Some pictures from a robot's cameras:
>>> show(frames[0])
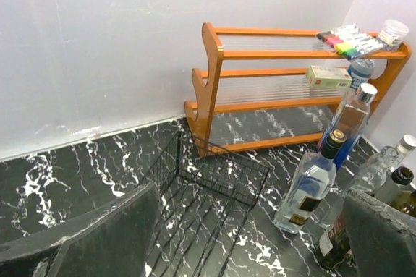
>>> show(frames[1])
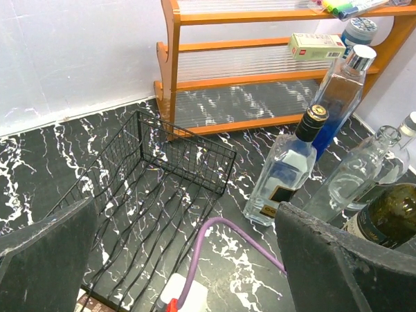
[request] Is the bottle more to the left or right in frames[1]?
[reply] right
